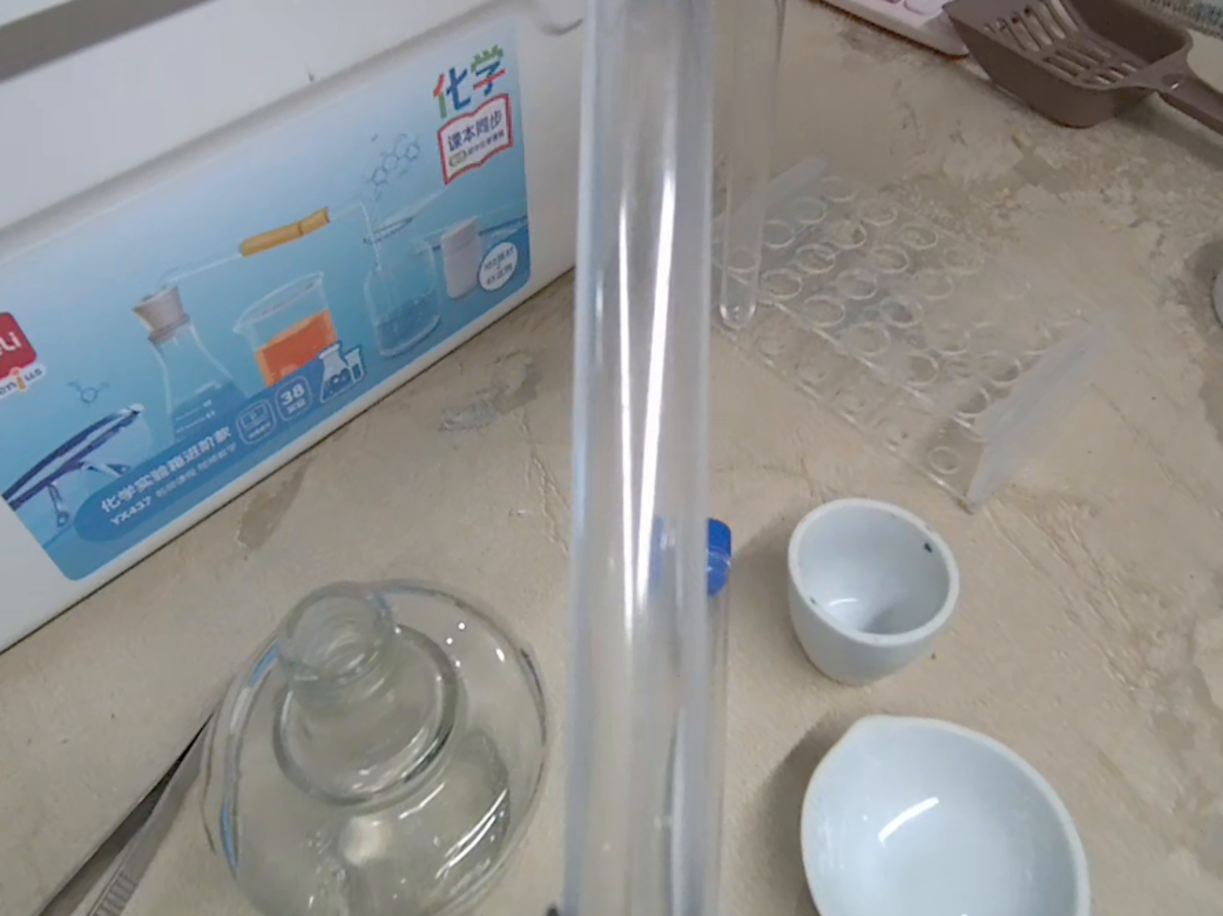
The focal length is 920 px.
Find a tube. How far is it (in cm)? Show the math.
Pixel: (648, 76)
Endpoints: (573, 526), (705, 529)
Apparent size = √((705 - 573)² + (529 - 526)²) = 132 px
Physical size ≈ 1.4 cm
Distance = focal length × physical size / apparent size = 920 × 1.4 / 132 = 9.8 cm
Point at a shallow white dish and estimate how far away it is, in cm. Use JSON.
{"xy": [941, 849], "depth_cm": 22.9}
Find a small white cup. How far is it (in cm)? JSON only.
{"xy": [877, 585], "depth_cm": 27.2}
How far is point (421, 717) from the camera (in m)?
0.20
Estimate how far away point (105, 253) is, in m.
0.23
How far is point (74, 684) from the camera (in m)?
0.27
